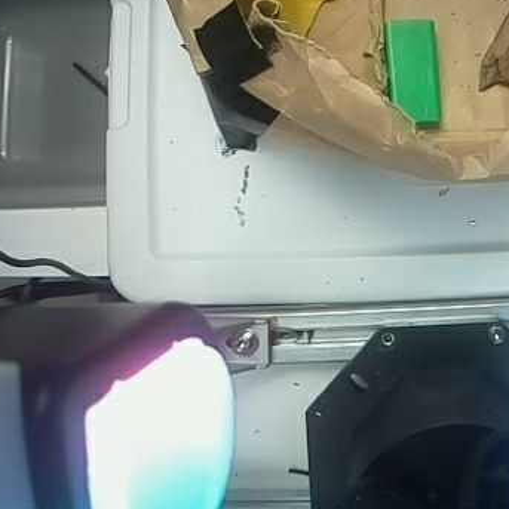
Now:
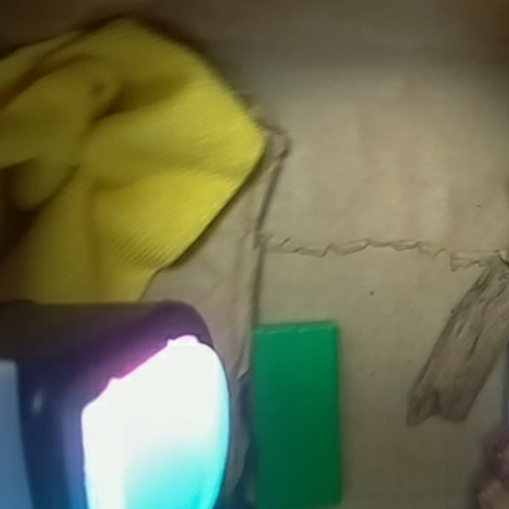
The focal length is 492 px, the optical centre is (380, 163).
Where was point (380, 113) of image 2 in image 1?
out of view
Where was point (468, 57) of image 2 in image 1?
out of view
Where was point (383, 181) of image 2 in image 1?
out of view
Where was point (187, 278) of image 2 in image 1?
[341, 5]
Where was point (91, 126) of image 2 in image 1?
out of view
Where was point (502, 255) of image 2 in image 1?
out of view
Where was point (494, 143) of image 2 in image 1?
out of view
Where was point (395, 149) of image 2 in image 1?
out of view
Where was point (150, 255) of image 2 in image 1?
out of view
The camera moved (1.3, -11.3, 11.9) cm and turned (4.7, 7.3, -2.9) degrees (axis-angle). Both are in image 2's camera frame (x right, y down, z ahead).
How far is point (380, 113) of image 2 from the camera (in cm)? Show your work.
Same point in image 1: out of view, so can't triangulate
Estimated depth: about 19.6 cm
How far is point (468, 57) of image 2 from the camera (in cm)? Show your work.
Same point in image 1: out of view, so can't triangulate
Estimated depth: about 19.7 cm
